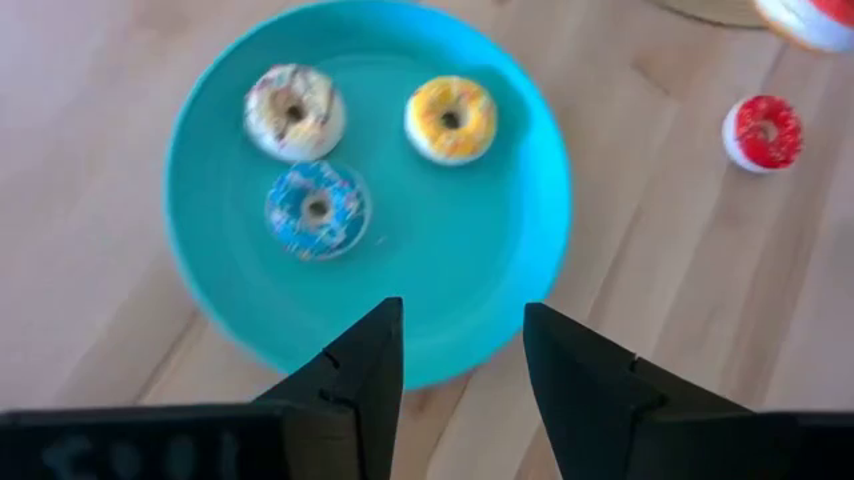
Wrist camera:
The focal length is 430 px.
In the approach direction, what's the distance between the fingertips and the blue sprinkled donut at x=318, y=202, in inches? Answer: roughly 4.3 in
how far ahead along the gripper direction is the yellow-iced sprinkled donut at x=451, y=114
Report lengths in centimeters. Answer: roughly 14.8 cm
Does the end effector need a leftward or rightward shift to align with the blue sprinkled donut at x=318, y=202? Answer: left
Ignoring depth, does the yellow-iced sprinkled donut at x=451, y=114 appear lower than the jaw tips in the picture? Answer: nope
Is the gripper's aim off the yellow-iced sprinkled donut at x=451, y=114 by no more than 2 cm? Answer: nope
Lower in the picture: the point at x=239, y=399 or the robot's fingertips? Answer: the point at x=239, y=399
